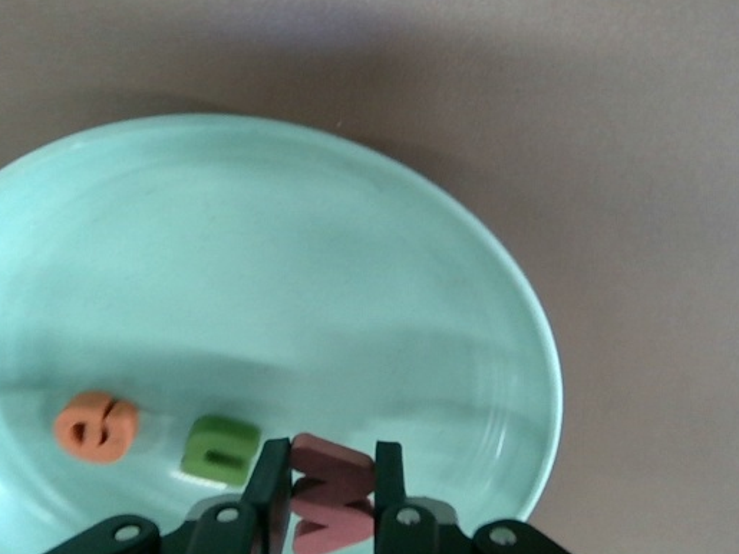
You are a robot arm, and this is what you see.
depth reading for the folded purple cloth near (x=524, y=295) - Not in view
3D dist the green plate near (x=267, y=256) to the point at (x=250, y=71) - 5.3cm
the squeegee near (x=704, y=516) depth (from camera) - Not in this picture
